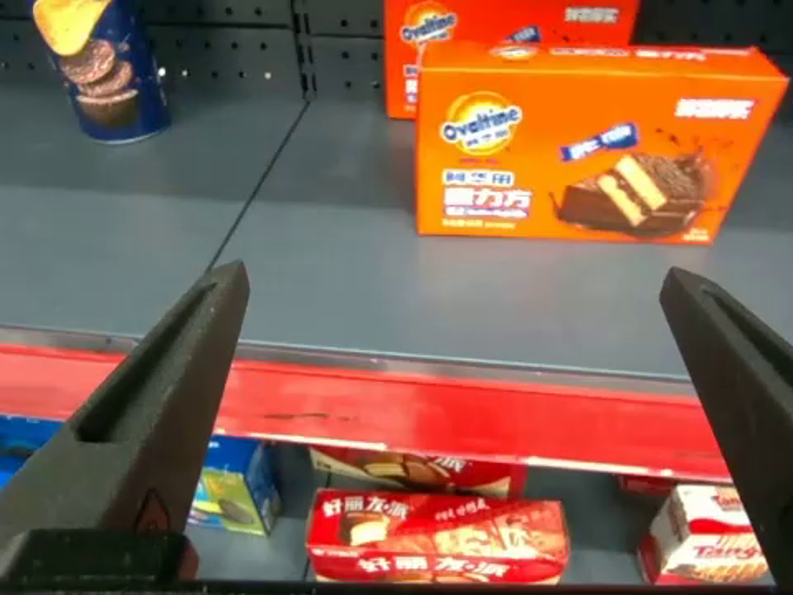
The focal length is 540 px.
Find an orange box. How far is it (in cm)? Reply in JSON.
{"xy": [585, 142], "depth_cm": 26.9}
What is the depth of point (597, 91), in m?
0.251
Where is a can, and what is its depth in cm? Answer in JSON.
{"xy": [90, 30], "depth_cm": 35.9}
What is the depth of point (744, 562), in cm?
48.5
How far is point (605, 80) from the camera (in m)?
0.247
